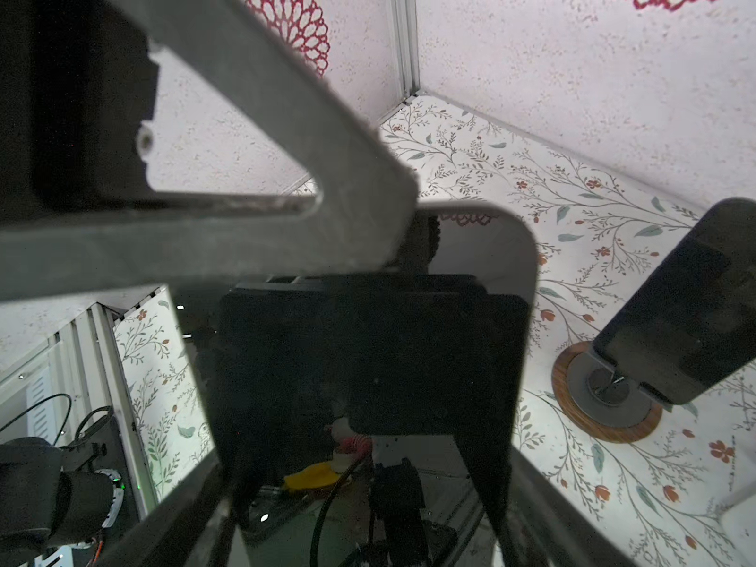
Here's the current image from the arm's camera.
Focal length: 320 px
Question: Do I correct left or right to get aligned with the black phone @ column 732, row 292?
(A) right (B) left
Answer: A

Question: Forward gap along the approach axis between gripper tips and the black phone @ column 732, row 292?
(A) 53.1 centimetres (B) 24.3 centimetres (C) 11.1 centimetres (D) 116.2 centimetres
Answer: C

